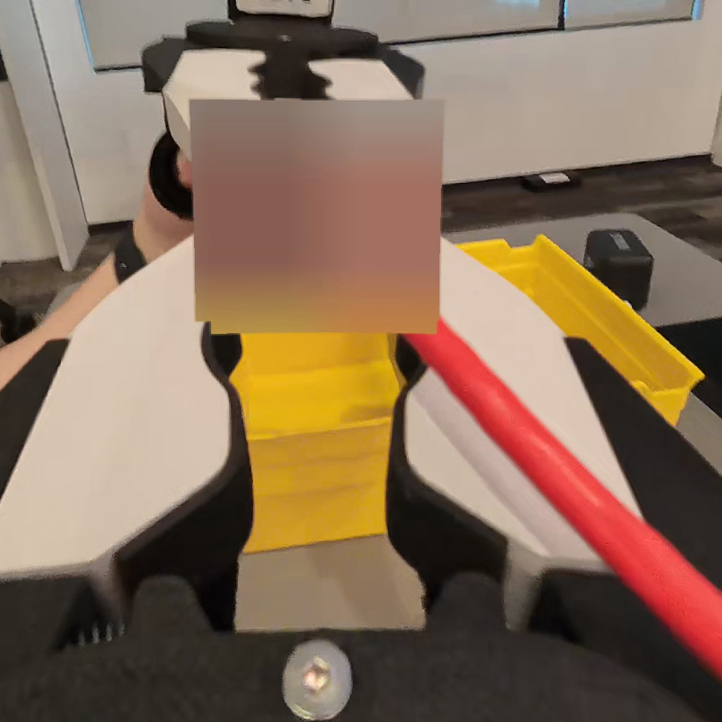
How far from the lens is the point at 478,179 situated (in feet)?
10.307

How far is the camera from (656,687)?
0.057 meters

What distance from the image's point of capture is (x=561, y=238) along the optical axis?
75.7cm

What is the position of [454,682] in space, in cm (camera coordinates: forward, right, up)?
(5.6, 0.7, -2.6)

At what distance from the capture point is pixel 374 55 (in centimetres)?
20.0

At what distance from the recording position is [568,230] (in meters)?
0.776

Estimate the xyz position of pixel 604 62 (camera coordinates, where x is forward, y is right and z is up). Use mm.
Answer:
(2867, 1221, 1522)

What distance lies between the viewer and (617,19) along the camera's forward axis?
2.818 m

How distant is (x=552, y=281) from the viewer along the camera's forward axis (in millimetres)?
507

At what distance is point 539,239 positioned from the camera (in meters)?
0.521

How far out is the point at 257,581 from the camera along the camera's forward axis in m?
0.379
